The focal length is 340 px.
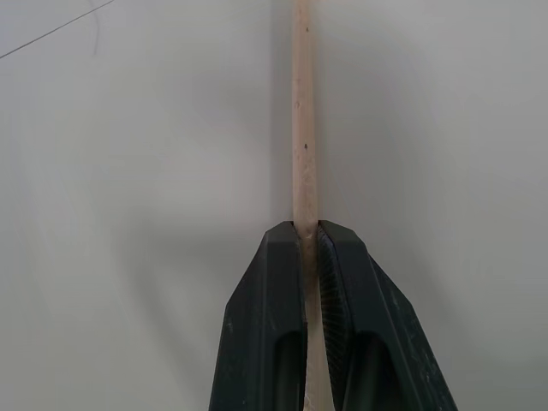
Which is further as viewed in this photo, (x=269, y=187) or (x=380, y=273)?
(x=269, y=187)

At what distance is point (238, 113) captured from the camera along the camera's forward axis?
0.106 meters

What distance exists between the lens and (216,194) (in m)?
0.103

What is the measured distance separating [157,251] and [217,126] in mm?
43

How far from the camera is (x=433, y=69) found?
102 millimetres

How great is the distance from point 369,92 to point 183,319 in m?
0.087

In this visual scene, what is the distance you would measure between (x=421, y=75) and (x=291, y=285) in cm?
7.8

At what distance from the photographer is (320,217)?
0.097m

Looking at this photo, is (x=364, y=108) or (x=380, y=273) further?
(x=364, y=108)

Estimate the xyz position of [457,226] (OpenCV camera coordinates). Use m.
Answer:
(0.051, 0.005, 0.094)

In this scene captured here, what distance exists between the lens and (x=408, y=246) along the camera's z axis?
0.094m

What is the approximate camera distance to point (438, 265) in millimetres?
93

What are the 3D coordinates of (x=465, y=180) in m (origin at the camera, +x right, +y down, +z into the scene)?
(0.054, -0.008, 0.096)

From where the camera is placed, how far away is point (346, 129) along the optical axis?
10.0 centimetres

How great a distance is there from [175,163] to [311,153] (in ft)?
0.140

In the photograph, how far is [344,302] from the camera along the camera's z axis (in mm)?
64

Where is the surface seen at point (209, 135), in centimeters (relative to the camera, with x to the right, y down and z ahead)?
(-2.1, -2.3, 10.7)

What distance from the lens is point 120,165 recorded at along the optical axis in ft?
0.361

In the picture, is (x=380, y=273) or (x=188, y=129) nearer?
(x=380, y=273)

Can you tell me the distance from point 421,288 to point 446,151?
0.131 ft
